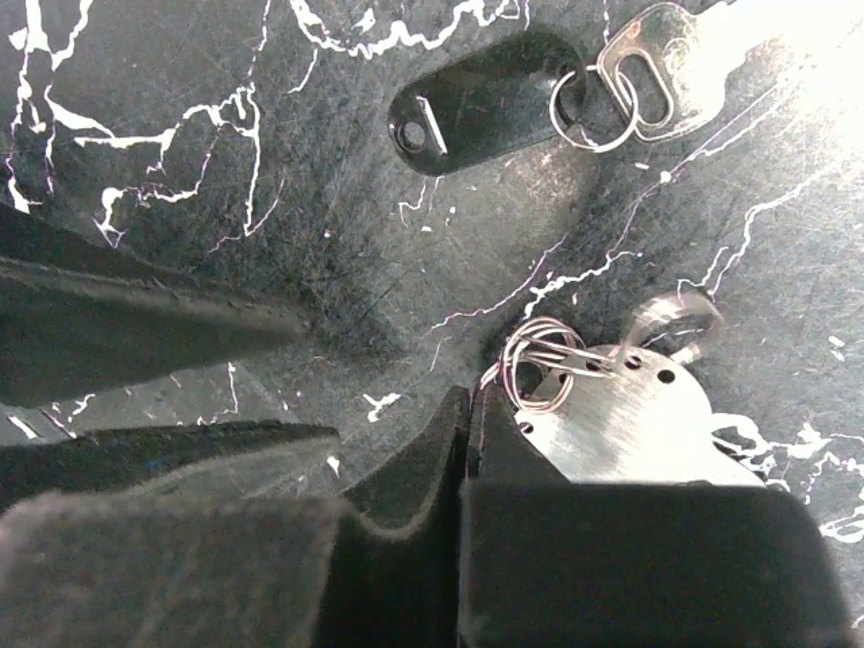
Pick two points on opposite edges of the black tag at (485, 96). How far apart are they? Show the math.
True size: about 2.2 cm
Endpoints: (469, 55), (508, 152)
Size in pixels = sqrt((508 - 469)^2 + (152 - 55)^2) = 105 px
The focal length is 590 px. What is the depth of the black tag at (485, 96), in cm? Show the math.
Distance from the camera = focal length * true size / size in pixels = 590 * 2.2 / 105 = 12.4 cm
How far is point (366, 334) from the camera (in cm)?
16.9
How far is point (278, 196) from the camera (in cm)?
15.7
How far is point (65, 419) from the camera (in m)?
0.232
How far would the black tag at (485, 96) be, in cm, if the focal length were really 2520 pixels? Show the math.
Distance from the camera = focal length * true size / size in pixels = 2520 * 2.2 / 105 = 52.8 cm
